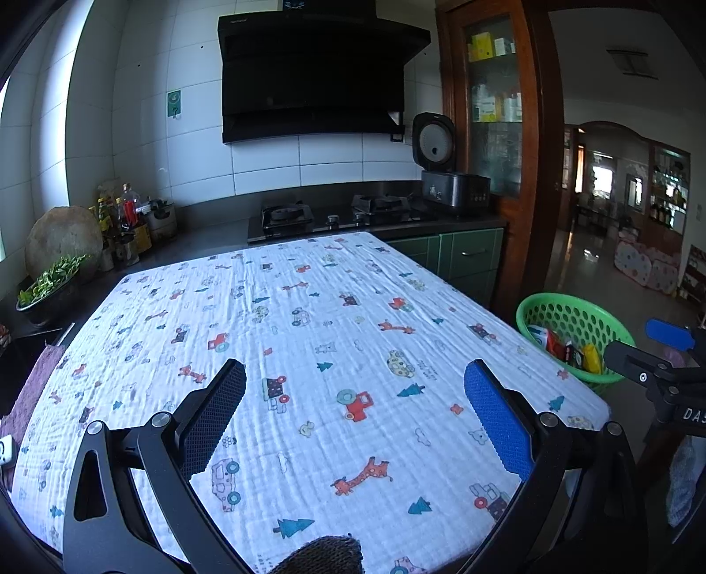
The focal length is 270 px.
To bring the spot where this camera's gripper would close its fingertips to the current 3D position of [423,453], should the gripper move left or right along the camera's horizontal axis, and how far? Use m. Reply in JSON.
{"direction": "right", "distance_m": 0.061}

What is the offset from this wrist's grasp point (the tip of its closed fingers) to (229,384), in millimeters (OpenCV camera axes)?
(-48, 3, -39)

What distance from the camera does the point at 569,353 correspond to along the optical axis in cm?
36.5

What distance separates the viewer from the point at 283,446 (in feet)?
0.699

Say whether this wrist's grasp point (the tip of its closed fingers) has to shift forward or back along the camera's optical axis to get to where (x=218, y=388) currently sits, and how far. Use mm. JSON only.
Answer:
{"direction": "back", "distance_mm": 48}

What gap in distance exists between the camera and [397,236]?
0.958 metres

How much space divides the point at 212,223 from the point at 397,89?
113.7 centimetres

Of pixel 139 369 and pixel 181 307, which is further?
pixel 181 307

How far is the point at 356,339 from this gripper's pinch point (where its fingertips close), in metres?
0.233

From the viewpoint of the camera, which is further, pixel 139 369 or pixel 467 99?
pixel 467 99

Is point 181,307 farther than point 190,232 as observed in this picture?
No

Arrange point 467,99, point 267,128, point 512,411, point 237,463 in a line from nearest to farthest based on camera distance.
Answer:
1. point 512,411
2. point 237,463
3. point 267,128
4. point 467,99

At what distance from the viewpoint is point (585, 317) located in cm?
43.3

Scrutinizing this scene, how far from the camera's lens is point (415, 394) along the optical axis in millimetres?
269

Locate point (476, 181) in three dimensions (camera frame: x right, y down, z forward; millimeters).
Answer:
(520, -443, 1029)

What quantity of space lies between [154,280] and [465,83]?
1672mm

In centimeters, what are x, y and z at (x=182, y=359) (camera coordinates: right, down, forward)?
(-24.3, 10.4, 31.6)

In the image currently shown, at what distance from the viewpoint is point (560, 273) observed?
7.622 ft

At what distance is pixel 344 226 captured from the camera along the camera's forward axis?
3.173 ft

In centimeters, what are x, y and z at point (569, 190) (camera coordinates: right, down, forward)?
(393.9, -174.3, 363.0)

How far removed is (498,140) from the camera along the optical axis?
1.109 meters

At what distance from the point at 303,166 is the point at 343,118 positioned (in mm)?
310

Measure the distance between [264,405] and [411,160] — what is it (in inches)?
58.08

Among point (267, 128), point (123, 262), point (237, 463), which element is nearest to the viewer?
point (237, 463)

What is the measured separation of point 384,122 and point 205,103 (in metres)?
0.892

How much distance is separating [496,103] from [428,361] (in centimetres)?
140.0

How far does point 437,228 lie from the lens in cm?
100.6
